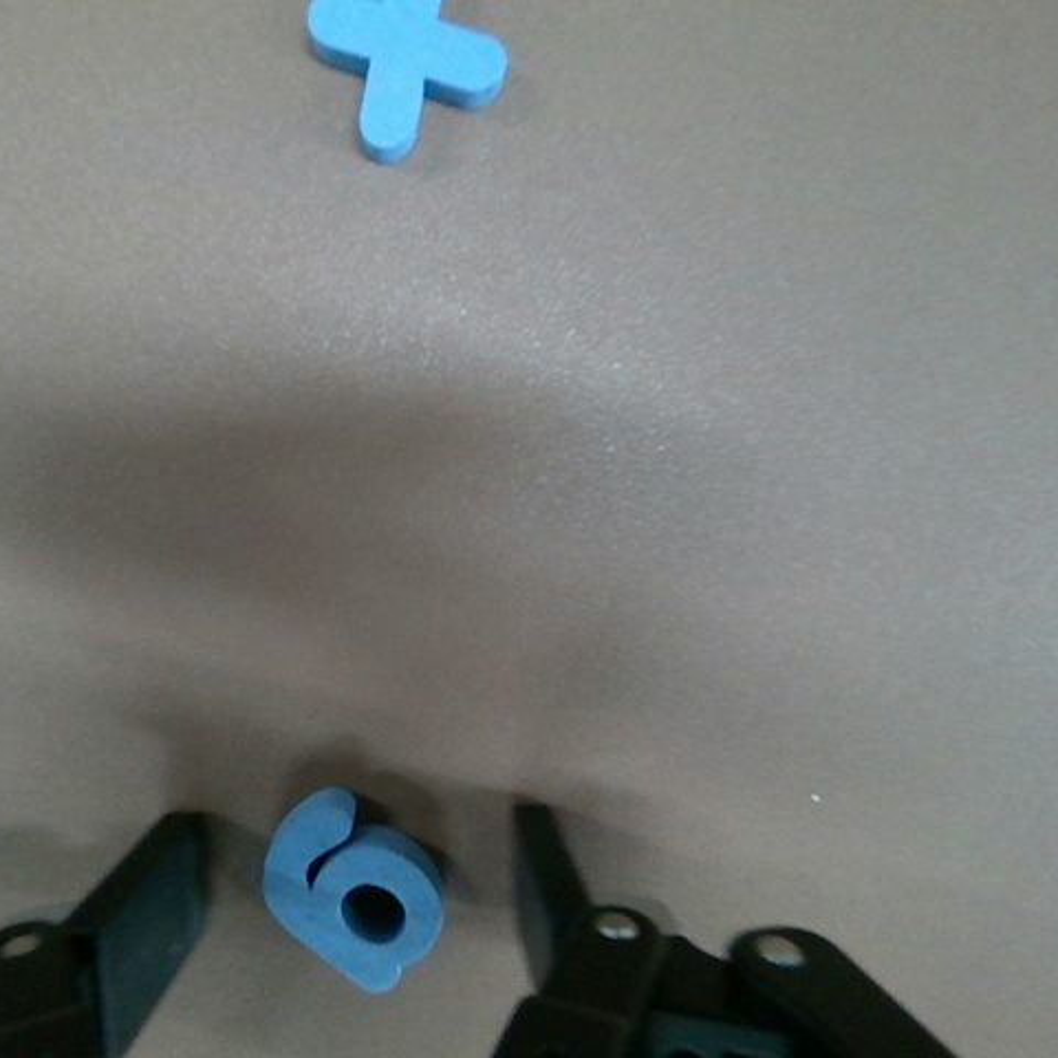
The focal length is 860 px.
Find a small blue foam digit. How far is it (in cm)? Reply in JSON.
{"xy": [364, 904], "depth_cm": 14.9}
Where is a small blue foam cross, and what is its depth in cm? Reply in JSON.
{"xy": [413, 56], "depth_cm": 12.5}
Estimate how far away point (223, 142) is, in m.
0.132
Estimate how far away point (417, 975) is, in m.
0.151
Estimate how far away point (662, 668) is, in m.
0.145
